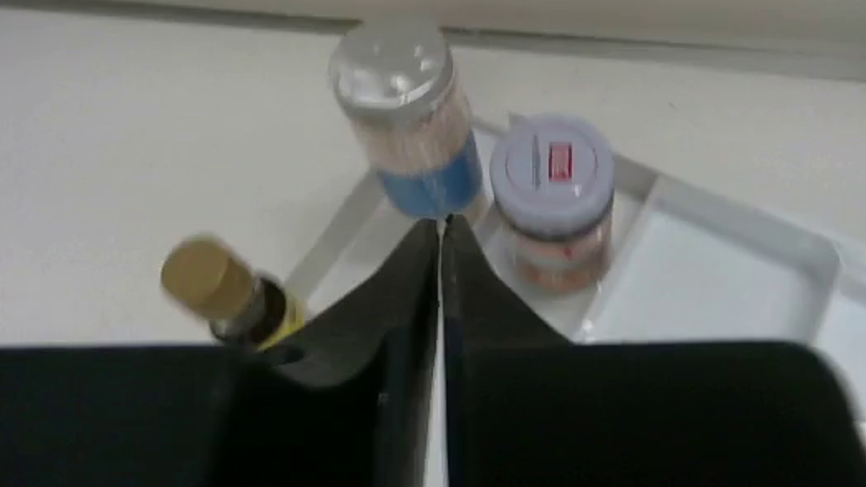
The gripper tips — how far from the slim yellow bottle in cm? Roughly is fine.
15 centimeters
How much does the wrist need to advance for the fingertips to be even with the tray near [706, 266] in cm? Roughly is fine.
11 centimeters
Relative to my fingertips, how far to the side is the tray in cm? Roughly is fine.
right by 14 centimeters
